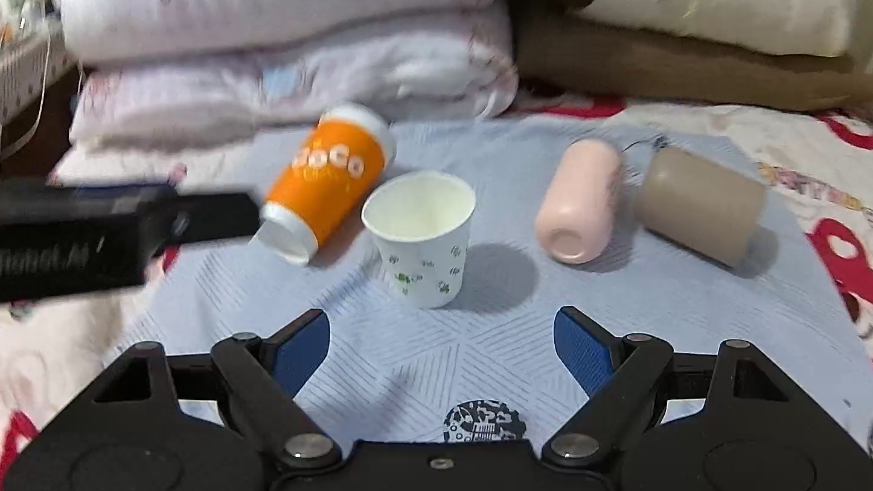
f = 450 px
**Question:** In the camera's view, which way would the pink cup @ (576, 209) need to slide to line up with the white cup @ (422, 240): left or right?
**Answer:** Left.

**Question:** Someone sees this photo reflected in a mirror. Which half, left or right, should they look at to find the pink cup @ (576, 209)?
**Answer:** Left.

